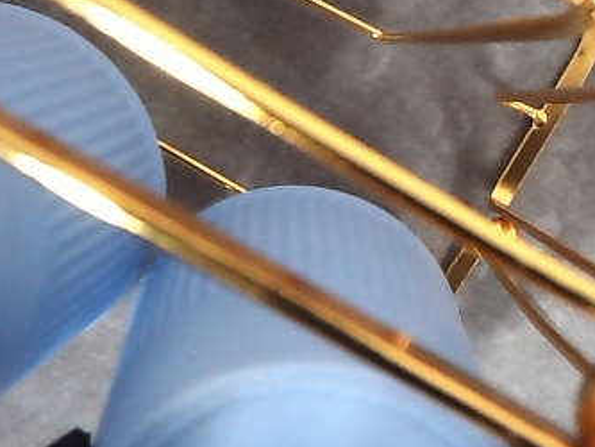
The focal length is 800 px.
Distance from camera: which is greater, the point at (188,15) or the point at (147,344)?
(1) the point at (188,15)
(2) the point at (147,344)
(1)
How do the point at (411,431) and the point at (404,306) compare, which is closer to the camera?
(1) the point at (411,431)
(2) the point at (404,306)
(1)
Quick check: how far is the point at (188,15) from the point at (404,306)?
(1) 13.6 cm
(2) 8.2 cm
(3) 5.0 cm
(1)
